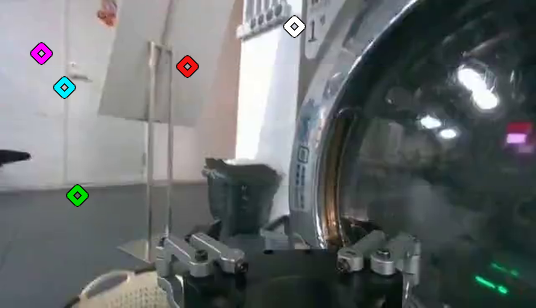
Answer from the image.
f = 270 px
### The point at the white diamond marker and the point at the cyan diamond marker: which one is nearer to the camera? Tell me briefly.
The point at the white diamond marker is nearer the lens.

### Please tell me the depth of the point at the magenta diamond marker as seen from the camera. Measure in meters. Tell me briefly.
Its depth is about 2.48 meters.

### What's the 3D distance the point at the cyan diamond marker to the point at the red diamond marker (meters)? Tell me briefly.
My estimate is 1.94 meters.

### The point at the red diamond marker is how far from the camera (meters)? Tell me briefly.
Maybe 1.44 meters.

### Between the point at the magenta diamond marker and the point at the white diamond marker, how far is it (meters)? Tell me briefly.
The distance is about 2.42 meters.

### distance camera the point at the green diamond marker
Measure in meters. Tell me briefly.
About 2.45 meters from the camera.

